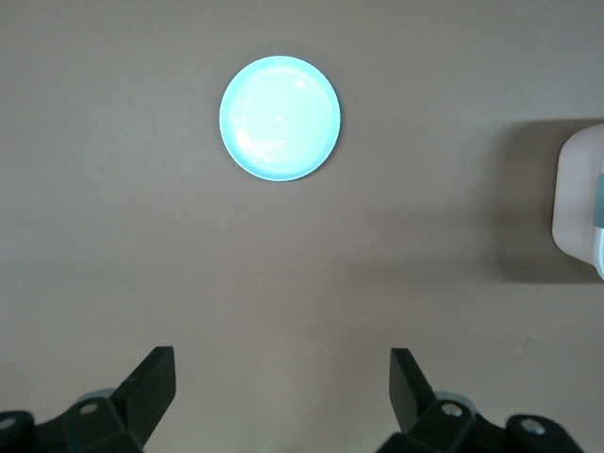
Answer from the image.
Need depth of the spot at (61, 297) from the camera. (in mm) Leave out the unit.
638

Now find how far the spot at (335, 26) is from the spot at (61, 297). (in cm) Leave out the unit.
64.3

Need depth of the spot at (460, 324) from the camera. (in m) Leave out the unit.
0.611

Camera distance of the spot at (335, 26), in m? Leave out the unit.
0.548

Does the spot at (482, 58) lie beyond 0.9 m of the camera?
No

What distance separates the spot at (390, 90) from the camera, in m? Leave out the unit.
0.558

